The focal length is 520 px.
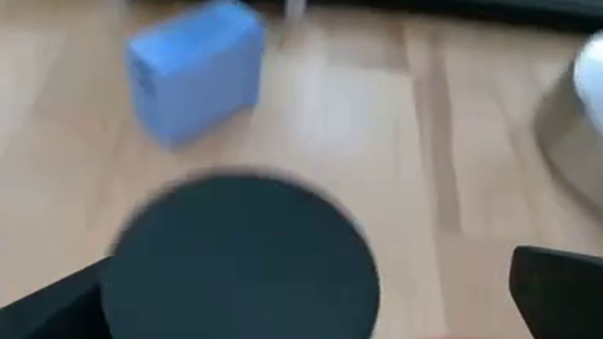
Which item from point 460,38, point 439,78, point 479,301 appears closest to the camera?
point 479,301

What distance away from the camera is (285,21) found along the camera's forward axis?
0.317 metres

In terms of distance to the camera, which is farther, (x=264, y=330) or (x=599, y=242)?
(x=599, y=242)

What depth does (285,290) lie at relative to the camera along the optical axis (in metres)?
0.085

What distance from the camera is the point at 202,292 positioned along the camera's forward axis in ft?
0.273

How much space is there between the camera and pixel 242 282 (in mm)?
85

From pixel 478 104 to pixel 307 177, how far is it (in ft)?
0.366

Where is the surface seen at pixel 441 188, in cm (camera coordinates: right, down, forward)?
(6.4, 0.9, 24.1)

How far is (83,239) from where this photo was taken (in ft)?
0.660

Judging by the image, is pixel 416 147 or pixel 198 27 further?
pixel 416 147

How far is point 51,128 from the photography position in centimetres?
23.9

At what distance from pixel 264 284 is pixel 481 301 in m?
0.144

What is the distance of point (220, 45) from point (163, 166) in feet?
0.195

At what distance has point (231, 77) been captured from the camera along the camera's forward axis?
23.2 cm

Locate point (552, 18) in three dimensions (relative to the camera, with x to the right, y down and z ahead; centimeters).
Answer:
(16.0, -9.6, 33.7)

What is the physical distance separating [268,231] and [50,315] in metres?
0.037

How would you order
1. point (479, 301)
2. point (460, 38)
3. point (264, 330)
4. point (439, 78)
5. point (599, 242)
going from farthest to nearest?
1. point (460, 38)
2. point (439, 78)
3. point (599, 242)
4. point (479, 301)
5. point (264, 330)

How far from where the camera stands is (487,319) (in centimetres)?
19.8

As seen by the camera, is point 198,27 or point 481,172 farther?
point 481,172

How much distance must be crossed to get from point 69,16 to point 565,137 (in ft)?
0.902

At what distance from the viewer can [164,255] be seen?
87 mm

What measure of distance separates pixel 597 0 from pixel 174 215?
0.353 metres

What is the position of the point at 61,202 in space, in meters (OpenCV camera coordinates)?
(-0.100, 0.014, 0.212)
